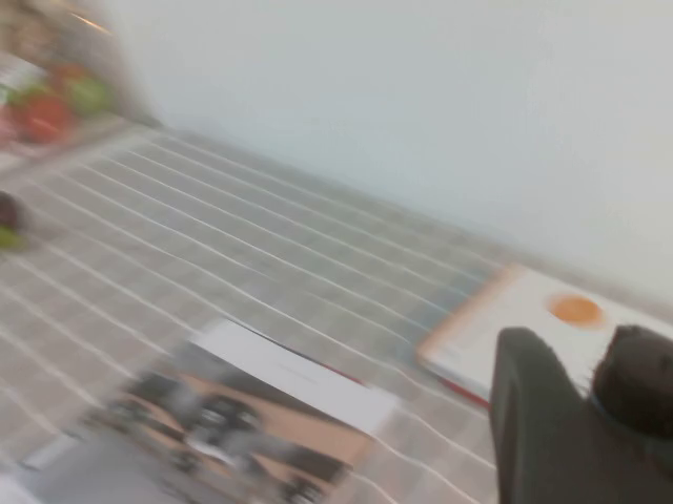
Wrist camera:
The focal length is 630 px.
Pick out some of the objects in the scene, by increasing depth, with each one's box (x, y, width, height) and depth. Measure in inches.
1. magazine: [0, 320, 397, 184]; 21.3 in
2. magazine: [417, 265, 256, 139]; 24.0 in
3. green apple: [7, 80, 49, 27]; 38.8 in
4. red apple: [15, 93, 59, 51]; 40.1 in
5. red apple: [50, 63, 41, 29]; 41.1 in
6. green apple: [64, 77, 47, 40]; 42.4 in

